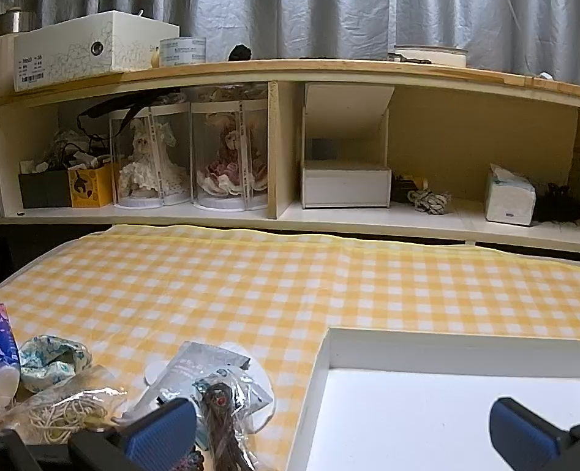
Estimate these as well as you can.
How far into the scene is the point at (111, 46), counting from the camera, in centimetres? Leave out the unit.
73.8

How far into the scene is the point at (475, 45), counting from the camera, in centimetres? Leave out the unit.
92.6

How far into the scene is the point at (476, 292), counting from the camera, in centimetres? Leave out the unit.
61.2

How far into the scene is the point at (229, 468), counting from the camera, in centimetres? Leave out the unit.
33.4

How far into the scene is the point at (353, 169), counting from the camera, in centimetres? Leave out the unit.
87.6

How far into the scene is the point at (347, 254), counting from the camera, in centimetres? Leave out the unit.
72.8

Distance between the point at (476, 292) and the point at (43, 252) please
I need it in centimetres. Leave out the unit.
94.8

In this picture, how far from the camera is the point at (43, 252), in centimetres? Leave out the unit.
98.9

